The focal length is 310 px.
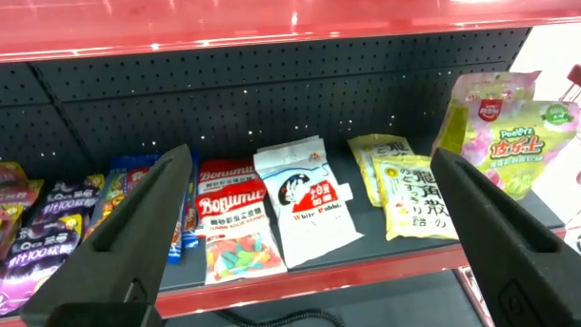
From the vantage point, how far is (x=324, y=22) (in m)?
0.21

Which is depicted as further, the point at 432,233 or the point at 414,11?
the point at 432,233

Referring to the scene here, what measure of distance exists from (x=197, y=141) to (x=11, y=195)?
363mm

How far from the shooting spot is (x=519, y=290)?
8.3 cm

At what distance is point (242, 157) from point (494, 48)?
0.57 m

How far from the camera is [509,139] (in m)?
0.52

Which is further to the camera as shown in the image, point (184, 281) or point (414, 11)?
point (184, 281)

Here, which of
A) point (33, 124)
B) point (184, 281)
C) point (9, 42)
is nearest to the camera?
point (9, 42)

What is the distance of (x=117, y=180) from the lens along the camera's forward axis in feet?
1.96

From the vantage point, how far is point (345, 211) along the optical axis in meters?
0.56

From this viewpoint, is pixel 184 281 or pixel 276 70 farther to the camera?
pixel 276 70

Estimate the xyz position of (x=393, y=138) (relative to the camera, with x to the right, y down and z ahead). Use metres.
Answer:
(0.234, -0.056, 0.713)

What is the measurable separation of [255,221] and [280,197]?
0.06 meters

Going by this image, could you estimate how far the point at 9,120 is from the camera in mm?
570

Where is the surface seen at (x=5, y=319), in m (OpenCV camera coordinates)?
(-0.412, 0.226, 0.449)

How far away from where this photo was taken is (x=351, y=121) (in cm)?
69.8

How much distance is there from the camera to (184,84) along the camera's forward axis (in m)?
0.58

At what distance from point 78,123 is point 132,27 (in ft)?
1.64

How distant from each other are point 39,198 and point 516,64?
102.5 cm

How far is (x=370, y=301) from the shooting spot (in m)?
0.85

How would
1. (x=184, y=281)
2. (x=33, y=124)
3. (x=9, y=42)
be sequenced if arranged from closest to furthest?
(x=9, y=42) → (x=184, y=281) → (x=33, y=124)

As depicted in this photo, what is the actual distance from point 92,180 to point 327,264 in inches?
19.24

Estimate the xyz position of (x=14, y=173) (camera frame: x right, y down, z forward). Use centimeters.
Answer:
(-56.1, 2.0, 63.6)
